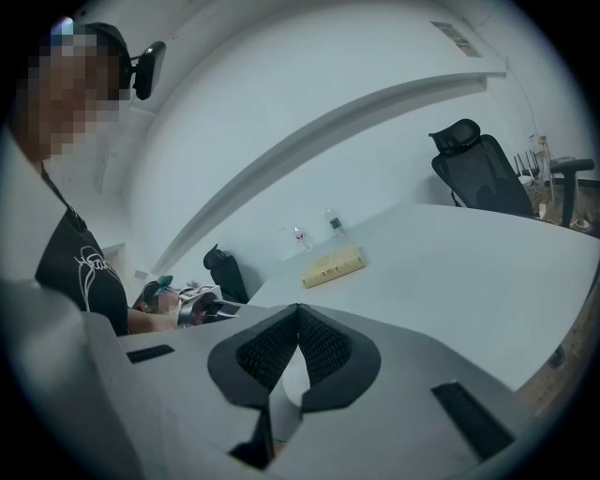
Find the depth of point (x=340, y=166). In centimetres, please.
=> The camera is 87.5 cm from point (x=340, y=166).
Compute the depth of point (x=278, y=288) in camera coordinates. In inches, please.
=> 25.0 in, roughly.
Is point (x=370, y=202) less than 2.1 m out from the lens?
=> Yes.
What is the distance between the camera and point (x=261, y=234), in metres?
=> Roughly 1.119 m.
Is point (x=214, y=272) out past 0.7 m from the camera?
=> Yes.
